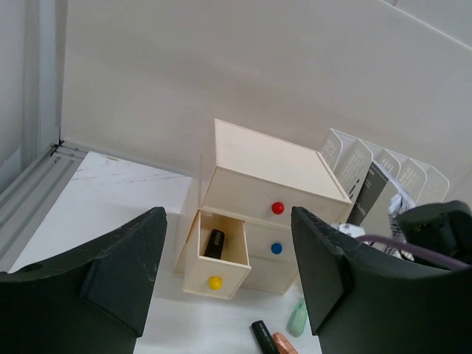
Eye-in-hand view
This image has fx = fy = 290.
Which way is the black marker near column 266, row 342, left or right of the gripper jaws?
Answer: right
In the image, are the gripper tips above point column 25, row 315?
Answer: yes
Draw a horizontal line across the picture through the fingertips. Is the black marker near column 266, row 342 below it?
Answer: yes
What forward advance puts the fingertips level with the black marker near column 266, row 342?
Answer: 0.6 cm
